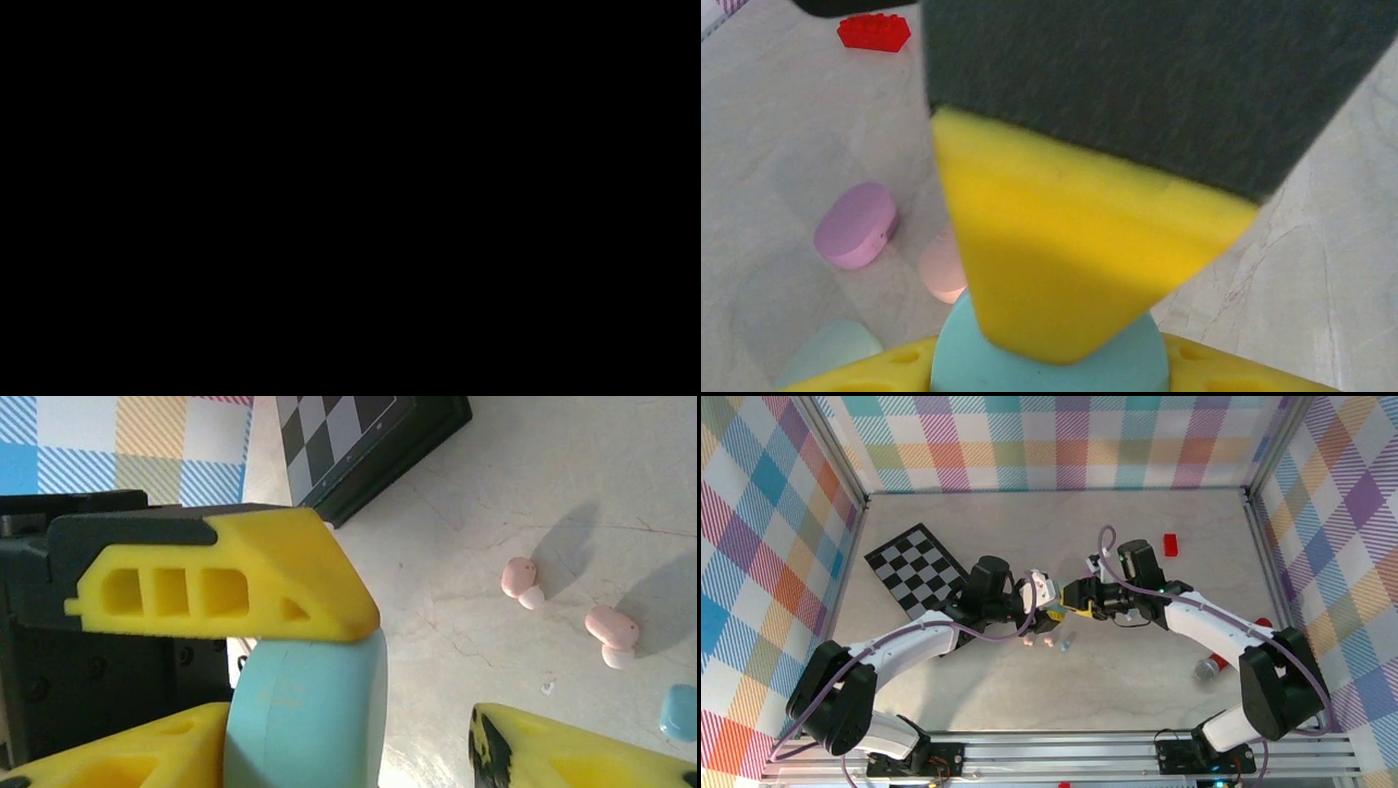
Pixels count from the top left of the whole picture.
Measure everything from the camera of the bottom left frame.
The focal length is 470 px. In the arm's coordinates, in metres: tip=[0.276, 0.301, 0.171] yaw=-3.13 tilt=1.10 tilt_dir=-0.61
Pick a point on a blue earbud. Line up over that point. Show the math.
Blue earbud: pixel (683, 713)
Going straight down, the gripper lands at: (353, 727)
Offset right in the image ≈ -0.005 m, after correcting for the viewing angle (in raw pixels, the point is right of the landing spot)
Offset up in the image ≈ -0.020 m, after correcting for the viewing angle (in raw pixels, the point is above the landing spot)
Image right, in the arm's axes = (cos(yaw), sin(yaw)) = (cos(-3.13), sin(-3.13)) = (-1.000, -0.012)
Image up, in the arm's axes = (-sin(yaw), cos(yaw)) = (0.012, -1.000)
Move = offset right × image right + offset up × image up = -0.005 × (-1.000, -0.012) + (-0.020) × (0.012, -1.000) = (0.005, 0.020) m
New position = tip + move = (0.276, 0.301) + (0.005, 0.020) = (0.281, 0.321) m
Length of the move = √(0.005² + 0.020²) = 0.021 m
Already lined up (within 0.02 m)? 0.021 ≥ 0.02, so no
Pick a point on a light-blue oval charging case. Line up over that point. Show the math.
Light-blue oval charging case: pixel (310, 739)
Going straight down, the gripper lands at: (353, 727)
Offset right in the image ≈ 0.008 m, after correcting for the viewing angle (in raw pixels, the point is left of the landing spot)
Offset up in the image ≈ 0.002 m
Image right, in the arm's axes = (cos(yaw), sin(yaw)) = (cos(-3.13), sin(-3.13)) = (-1.000, -0.012)
Image up, in the arm's axes = (-sin(yaw), cos(yaw)) = (0.012, -1.000)
Move = offset right × image right + offset up × image up = 0.008 × (-1.000, -0.012) + 0.002 × (0.012, -1.000) = (-0.008, -0.002) m
New position = tip + move = (0.276, 0.301) + (-0.008, -0.002) = (0.268, 0.299) m
Length of the move = √((-0.008)² + (-0.002)²) = 0.008 m
Already lined up (within 0.02 m)? 0.008 < 0.02, so yes
